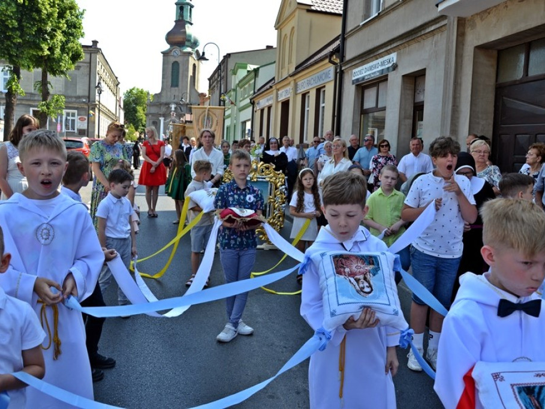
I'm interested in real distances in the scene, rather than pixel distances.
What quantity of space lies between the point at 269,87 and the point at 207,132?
77.8ft

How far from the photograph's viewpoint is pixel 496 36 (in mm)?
10363

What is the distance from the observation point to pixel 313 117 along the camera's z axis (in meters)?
23.4

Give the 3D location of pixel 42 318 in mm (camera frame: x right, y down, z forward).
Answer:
(-1163, 576, 2739)

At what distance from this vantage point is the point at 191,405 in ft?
12.7

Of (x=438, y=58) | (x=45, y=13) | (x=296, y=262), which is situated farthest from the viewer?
(x=45, y=13)

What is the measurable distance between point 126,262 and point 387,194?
3.05 meters

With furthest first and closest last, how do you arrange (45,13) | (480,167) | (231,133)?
(231,133), (45,13), (480,167)

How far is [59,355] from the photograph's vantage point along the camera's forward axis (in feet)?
9.09

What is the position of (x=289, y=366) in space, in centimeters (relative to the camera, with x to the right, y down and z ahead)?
(8, 76, 253)

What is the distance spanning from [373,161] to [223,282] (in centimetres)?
566

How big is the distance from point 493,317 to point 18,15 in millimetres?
29526

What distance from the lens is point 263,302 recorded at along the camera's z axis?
21.6 ft

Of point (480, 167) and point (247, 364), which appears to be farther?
point (480, 167)

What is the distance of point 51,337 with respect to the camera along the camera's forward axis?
8.97 feet

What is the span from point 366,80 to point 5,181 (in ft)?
43.2

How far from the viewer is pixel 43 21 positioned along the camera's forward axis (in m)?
27.4

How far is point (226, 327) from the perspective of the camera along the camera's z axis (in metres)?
5.24

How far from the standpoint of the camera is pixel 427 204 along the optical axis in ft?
14.9

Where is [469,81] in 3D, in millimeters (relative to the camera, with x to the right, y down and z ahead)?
(4164, -2588, 11204)

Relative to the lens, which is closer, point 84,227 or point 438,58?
point 84,227

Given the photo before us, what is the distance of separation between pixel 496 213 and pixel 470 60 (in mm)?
10220

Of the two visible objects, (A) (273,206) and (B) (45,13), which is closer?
(A) (273,206)
